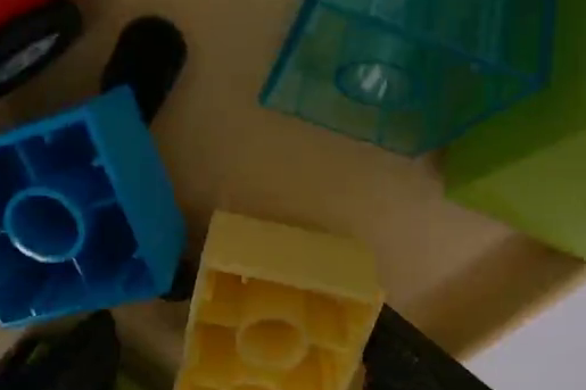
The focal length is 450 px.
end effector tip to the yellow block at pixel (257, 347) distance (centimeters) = 1.6
